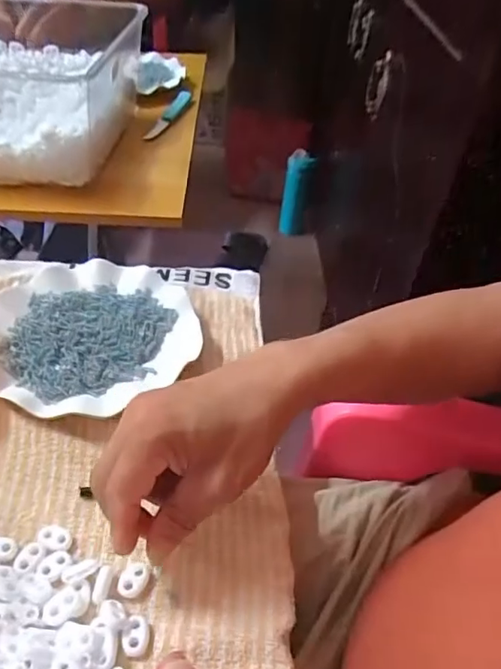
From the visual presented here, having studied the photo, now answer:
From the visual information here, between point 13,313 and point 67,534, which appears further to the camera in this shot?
point 13,313

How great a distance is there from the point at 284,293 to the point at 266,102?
544mm

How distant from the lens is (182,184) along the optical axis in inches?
29.45

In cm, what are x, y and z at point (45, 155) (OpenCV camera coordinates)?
(-23.9, -20.6, 62.2)

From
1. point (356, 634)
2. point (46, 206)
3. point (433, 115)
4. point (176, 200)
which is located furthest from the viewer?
point (433, 115)

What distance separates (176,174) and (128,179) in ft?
0.304

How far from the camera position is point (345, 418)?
461 mm

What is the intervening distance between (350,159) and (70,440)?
3.236ft

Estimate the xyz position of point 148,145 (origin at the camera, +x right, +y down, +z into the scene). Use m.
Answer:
(-0.149, -0.267, 0.780)

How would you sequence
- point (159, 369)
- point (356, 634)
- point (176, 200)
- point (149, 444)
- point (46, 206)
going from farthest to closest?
point (176, 200), point (46, 206), point (159, 369), point (356, 634), point (149, 444)

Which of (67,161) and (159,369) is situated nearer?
(159,369)

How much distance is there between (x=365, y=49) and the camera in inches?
44.63

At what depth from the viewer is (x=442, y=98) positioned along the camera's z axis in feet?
2.950

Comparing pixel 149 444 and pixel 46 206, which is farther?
pixel 46 206

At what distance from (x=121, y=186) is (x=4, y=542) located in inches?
18.74

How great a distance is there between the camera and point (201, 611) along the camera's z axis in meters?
0.313

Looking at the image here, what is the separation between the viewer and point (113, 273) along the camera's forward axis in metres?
0.510

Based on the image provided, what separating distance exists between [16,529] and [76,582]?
0.198 ft

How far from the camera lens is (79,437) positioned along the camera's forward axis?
39.0cm

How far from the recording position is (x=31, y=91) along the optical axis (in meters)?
0.733

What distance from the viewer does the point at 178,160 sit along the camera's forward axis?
0.795 m

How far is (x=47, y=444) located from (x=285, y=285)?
134.6cm

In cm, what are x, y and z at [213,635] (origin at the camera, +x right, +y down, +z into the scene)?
(-2.2, 17.2, 30.1)
